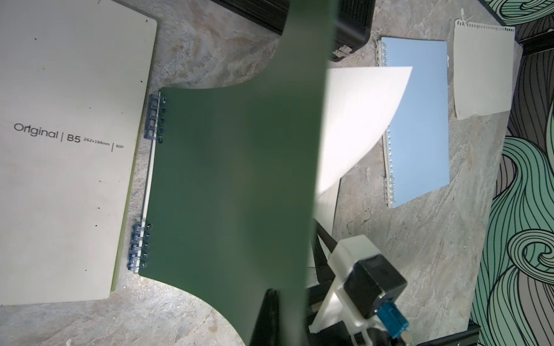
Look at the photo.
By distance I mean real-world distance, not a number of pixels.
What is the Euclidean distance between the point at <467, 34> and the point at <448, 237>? Roughly 403 mm
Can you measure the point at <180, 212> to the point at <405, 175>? Roughly 376 mm
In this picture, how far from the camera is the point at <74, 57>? Roughly 189 mm
